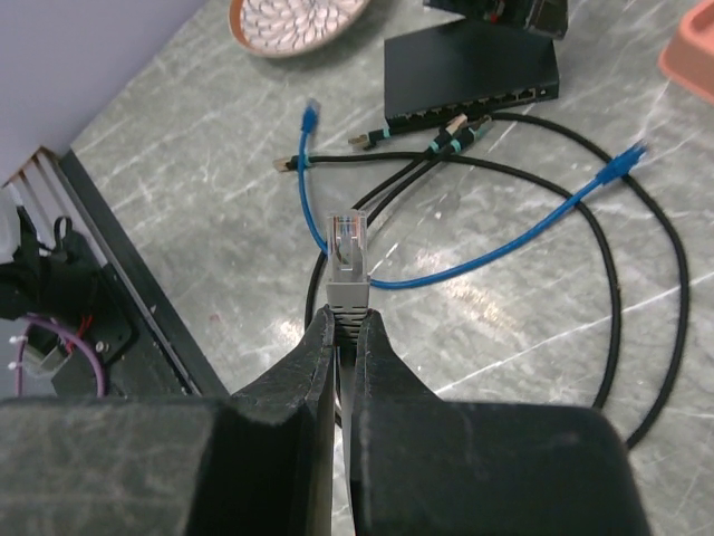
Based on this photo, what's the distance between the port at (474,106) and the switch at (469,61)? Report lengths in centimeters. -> About 4.6 cm
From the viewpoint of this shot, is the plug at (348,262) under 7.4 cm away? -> No
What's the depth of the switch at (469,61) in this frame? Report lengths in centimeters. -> About 41.0 cm
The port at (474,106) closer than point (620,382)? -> No
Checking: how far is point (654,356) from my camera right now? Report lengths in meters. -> About 0.305 m
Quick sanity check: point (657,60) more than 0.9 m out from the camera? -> No
